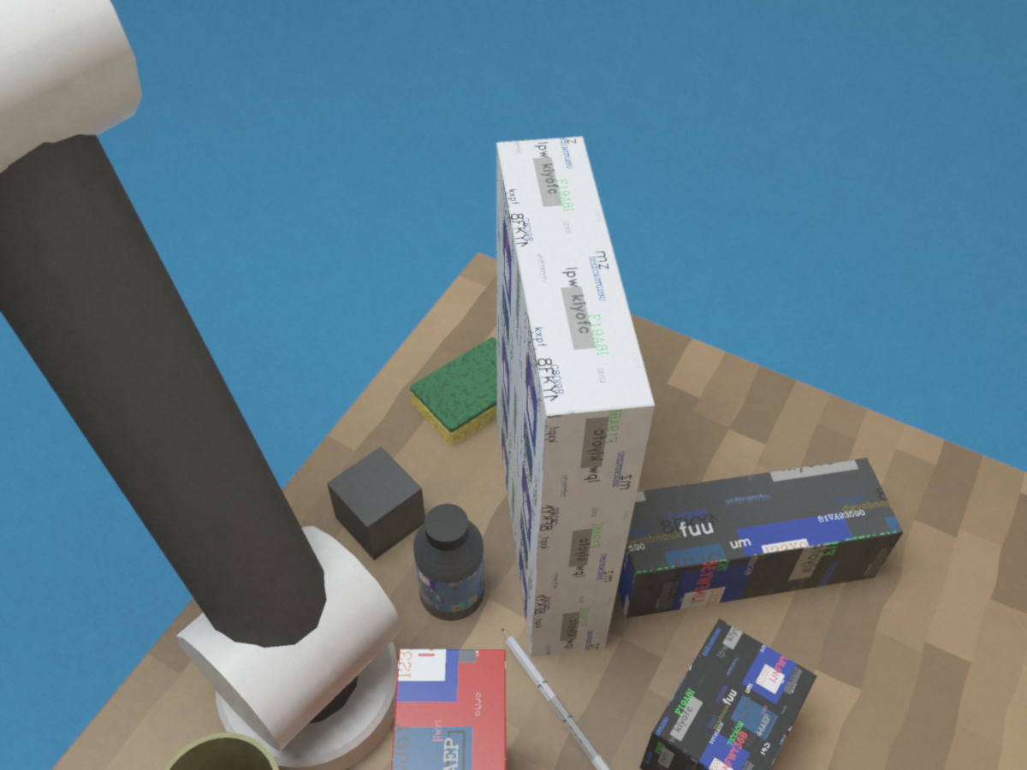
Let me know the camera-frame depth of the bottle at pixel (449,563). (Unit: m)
approx. 0.684 meters
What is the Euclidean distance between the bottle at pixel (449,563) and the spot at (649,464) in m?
approx. 0.224 meters
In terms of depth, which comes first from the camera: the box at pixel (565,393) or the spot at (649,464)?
the box at pixel (565,393)
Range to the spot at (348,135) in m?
approx. 2.260 meters
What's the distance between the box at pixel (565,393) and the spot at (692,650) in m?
approx. 0.316 meters
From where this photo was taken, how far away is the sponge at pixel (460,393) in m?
approx. 0.843 meters
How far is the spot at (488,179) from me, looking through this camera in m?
approx. 2.173 meters
